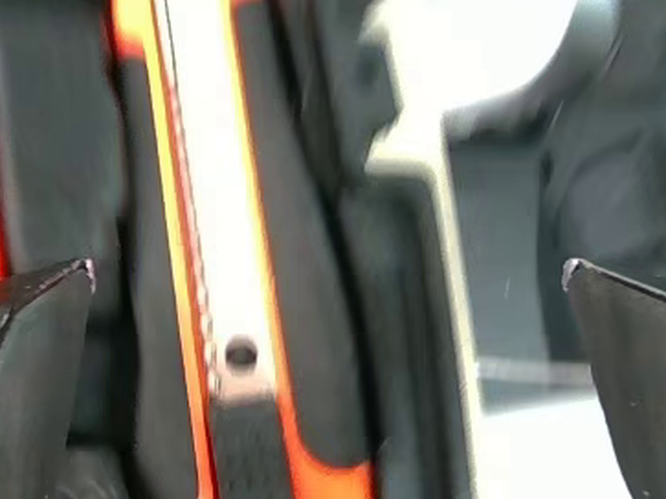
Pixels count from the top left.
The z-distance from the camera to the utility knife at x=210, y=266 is 4.8 in.
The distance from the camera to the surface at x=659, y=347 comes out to 3.3 in.
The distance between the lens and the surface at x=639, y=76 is 15.0 in.
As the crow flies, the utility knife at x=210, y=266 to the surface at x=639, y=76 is 12.8 in.
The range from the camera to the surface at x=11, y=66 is 4.8 in.
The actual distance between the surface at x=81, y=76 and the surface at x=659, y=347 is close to 3.9 in.
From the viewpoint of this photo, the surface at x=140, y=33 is 5.1 in away.
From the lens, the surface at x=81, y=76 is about 4.9 in away.
